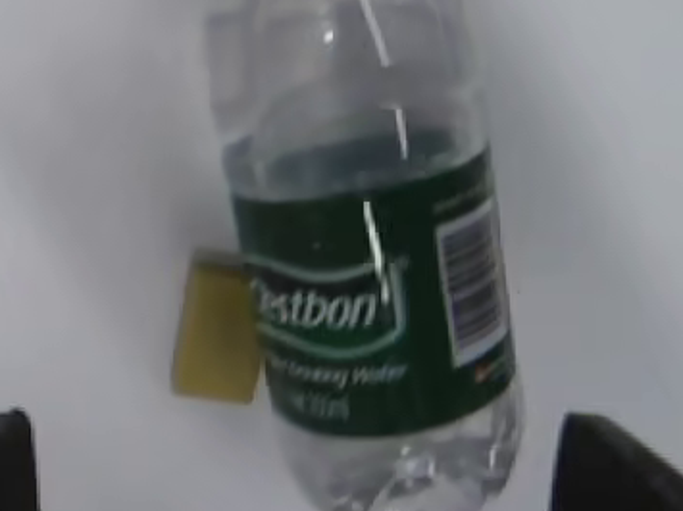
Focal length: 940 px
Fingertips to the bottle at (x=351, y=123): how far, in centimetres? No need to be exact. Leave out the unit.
9
